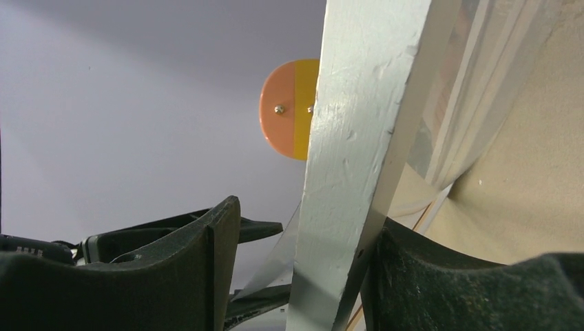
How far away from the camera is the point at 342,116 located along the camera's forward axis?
79 mm

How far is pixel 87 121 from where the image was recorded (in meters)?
0.766

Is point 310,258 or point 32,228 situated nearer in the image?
point 310,258

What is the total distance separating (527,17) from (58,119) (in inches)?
37.76

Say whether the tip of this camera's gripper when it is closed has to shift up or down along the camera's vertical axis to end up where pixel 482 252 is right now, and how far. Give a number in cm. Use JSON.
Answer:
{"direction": "down", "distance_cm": 8.1}

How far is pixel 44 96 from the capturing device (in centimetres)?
74.8

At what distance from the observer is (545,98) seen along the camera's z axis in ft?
0.892

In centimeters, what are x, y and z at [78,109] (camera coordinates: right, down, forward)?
(-56.5, -15.6, 76.0)

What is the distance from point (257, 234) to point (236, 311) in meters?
0.055

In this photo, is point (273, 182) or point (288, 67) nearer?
point (288, 67)

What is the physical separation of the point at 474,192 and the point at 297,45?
62.5 centimetres

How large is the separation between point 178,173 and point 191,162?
4.7 centimetres

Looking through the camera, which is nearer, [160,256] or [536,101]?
[160,256]

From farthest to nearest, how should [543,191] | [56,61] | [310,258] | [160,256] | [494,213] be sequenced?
[56,61] > [494,213] > [543,191] > [310,258] > [160,256]

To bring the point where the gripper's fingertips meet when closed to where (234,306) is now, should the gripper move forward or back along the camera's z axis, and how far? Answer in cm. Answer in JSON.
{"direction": "forward", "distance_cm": 6.5}

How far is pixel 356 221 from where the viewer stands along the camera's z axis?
8.6 cm

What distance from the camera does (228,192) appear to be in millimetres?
826

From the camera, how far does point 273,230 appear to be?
227 mm

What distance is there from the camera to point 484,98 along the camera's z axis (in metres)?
0.331

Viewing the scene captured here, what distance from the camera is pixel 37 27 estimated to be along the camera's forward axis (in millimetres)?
730

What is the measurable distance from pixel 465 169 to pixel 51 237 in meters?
0.965

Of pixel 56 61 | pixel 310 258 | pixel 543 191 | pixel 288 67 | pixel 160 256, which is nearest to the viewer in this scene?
pixel 160 256

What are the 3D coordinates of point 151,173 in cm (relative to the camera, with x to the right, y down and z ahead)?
(-39.0, 0.7, 79.6)

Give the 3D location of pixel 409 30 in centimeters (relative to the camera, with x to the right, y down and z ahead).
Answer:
(2.5, -3.1, 6.5)

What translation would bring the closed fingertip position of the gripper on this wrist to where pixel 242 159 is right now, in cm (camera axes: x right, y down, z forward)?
(-14.9, -4.5, 67.3)

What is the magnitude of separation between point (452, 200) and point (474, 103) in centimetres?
13.1

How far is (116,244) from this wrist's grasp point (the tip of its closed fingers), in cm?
13.0
